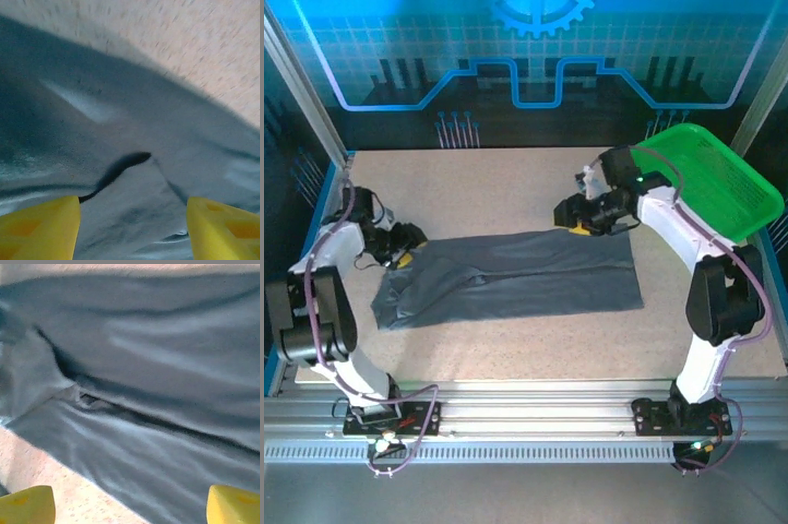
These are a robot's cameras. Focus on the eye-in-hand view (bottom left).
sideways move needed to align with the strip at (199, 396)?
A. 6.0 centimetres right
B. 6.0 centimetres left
A
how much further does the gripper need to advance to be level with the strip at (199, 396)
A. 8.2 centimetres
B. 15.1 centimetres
B
